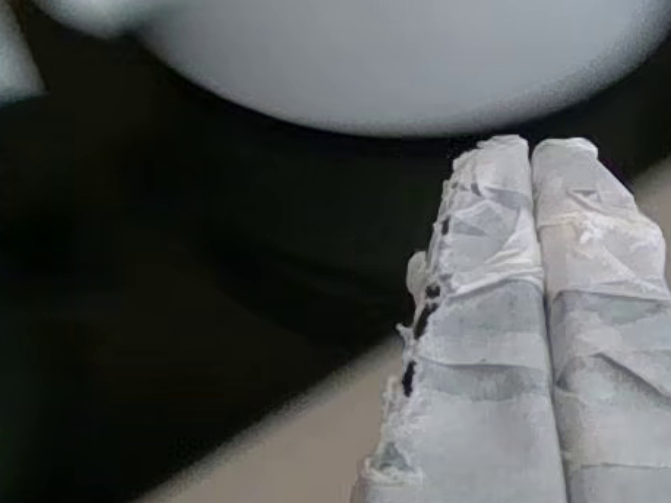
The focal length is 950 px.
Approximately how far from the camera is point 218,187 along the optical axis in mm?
464

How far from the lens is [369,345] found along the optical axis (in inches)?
15.81

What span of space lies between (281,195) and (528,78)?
5.19 inches

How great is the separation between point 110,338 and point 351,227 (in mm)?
115

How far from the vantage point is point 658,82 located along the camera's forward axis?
0.487 metres

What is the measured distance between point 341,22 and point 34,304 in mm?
180

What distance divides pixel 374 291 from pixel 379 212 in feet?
0.143

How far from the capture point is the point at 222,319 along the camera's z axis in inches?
16.42

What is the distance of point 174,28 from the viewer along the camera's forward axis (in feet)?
1.534

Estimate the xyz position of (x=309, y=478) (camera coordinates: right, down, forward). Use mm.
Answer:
(-9, 86, 370)

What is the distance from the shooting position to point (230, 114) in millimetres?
492

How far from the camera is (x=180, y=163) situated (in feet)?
1.559

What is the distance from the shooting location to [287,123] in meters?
0.484

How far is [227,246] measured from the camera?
441 millimetres

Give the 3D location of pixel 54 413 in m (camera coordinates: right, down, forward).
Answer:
(-0.110, 0.064, 0.396)

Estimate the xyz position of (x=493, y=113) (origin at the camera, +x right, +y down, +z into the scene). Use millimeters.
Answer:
(79, -69, 465)

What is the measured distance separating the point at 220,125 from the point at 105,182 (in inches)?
2.44

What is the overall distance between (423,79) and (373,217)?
0.068m
